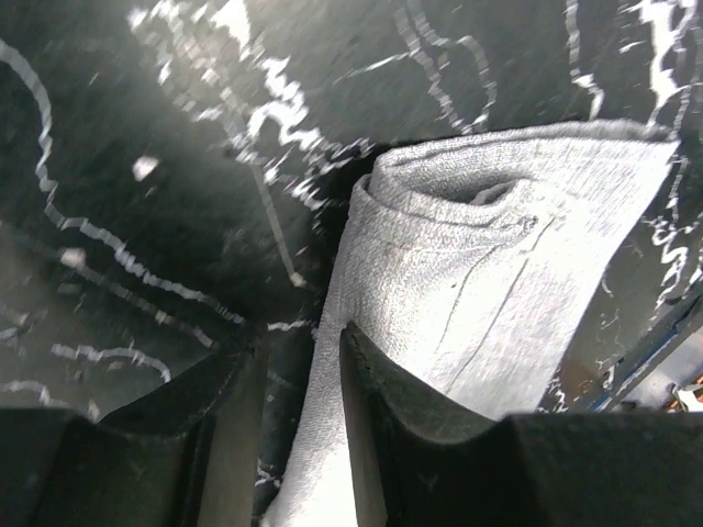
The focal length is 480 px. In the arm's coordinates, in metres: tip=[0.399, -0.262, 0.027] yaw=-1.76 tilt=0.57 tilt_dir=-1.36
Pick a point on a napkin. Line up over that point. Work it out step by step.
Napkin: pixel (489, 253)
Spot straight below the gripper: (288, 309)
Error right in the picture: about 0.067 m
Error up in the picture: about 0.011 m
Picture right, in the arm's axes = (cos(yaw), sin(yaw)) = (cos(-1.76), sin(-1.76)) = (-0.188, -0.982)
Picture up, in the arm's axes = (-sin(yaw), cos(yaw)) = (0.982, -0.188)
Move = error right * picture right + error up * picture up = 0.067 * (-0.188, -0.982) + 0.011 * (0.982, -0.188) = (-0.002, -0.068) m
Target = tip + move = (0.399, -0.262) + (-0.002, -0.068) = (0.397, -0.330) m
Length of the move = sqrt((-0.002)^2 + (-0.068)^2) = 0.068 m
Lined up before moving (within 0.02 m)? 0.068 >= 0.02, so no
